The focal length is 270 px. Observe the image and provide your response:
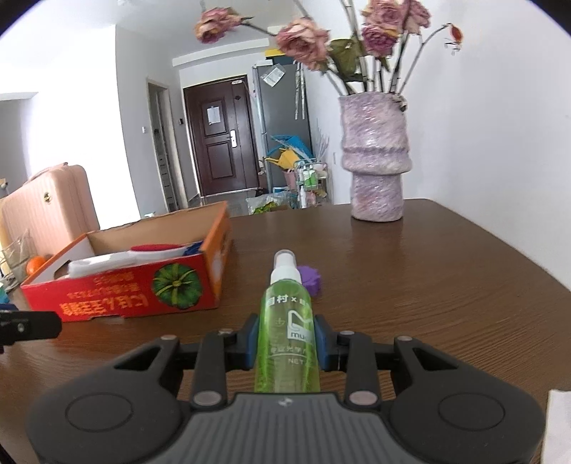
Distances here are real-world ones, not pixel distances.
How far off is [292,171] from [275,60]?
56.58 inches

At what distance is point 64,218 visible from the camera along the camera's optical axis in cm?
45.9

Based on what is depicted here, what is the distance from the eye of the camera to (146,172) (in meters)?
2.825

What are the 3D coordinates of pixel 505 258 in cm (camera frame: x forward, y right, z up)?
(30.4, 33.4, 0.0)

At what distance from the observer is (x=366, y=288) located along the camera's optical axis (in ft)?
0.977

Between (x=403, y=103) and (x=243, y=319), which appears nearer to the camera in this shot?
(x=243, y=319)

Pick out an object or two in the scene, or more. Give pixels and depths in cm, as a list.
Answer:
- green spray bottle (287,328): 12.5 cm
- box (118,300): 27.4 cm

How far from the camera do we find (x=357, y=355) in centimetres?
7.9

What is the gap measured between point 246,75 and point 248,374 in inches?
194.09

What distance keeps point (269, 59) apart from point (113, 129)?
6.441 feet

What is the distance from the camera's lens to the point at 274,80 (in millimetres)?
2480

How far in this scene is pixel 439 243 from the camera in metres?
0.376

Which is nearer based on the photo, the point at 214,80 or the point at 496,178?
the point at 496,178

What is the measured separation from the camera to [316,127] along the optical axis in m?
2.347

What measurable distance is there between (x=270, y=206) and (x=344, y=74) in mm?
2315

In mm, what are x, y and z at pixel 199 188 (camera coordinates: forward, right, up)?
(4695, -1641, 1304)

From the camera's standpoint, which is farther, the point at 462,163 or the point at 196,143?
the point at 196,143

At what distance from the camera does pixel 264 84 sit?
2.505 meters
